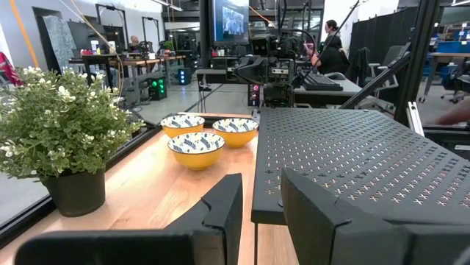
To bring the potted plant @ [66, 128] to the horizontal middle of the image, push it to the right.
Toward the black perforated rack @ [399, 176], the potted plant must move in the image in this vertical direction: down.
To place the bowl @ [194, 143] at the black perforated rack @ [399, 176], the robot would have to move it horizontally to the right in the image.
